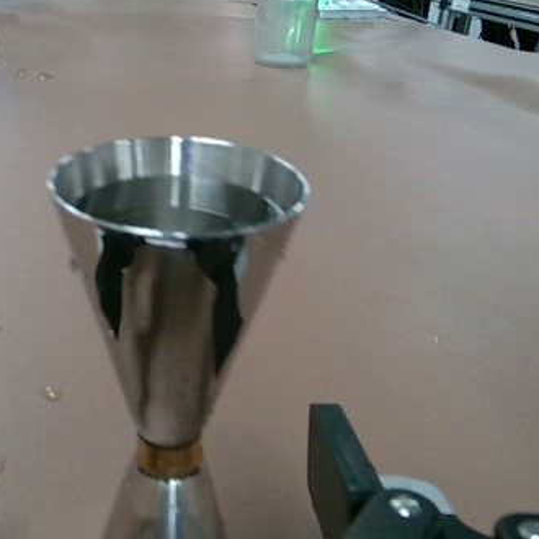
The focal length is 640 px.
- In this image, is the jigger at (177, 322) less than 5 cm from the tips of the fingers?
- no
